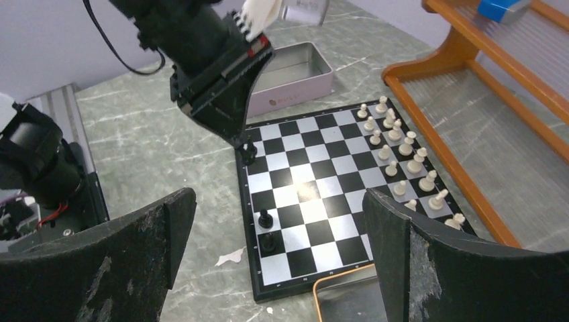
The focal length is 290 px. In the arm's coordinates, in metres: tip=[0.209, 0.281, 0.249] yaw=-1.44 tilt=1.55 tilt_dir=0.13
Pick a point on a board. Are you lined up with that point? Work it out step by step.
Board: at (313, 171)
Where the gripper would land if lowered straight down: (294, 306)
Gap right in the image ~ 0.030 m
Gap up in the image ~ 0.179 m
Image right, in the arm's axes = (cos(yaw), sin(yaw)) = (cos(-1.44), sin(-1.44)) = (0.130, -0.991)
Image up, in the arm's axes = (-sin(yaw), cos(yaw)) = (0.991, 0.130)
Move = gap right * image right + gap up * image up = 0.030 * (0.130, -0.991) + 0.179 * (0.991, 0.130) = (0.181, -0.006) m
Target = tip + move = (0.209, 0.281) + (0.181, -0.006) = (0.390, 0.275) m
Length of the move = sqrt(0.181**2 + (-0.006)**2) = 0.181 m
Lined up (within 0.02 m)? 0.181 >= 0.02, so no
